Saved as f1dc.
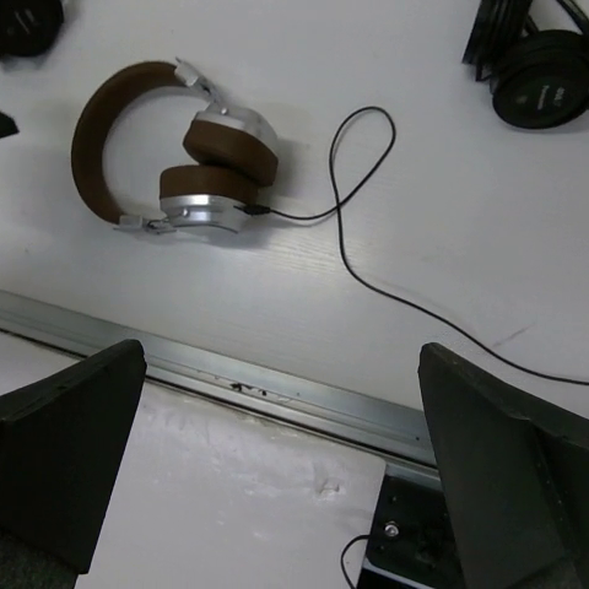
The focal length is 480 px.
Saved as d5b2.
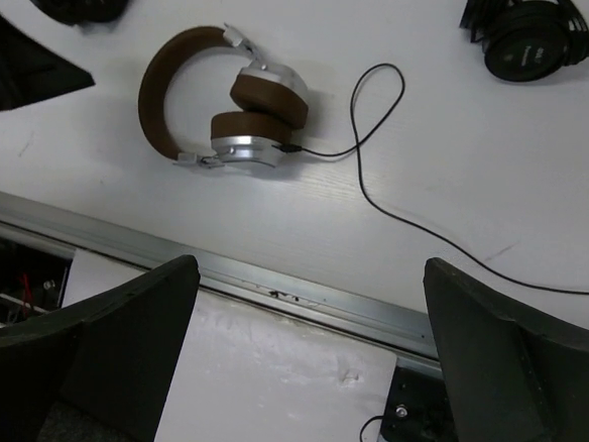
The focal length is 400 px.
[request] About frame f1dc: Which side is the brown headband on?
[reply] left
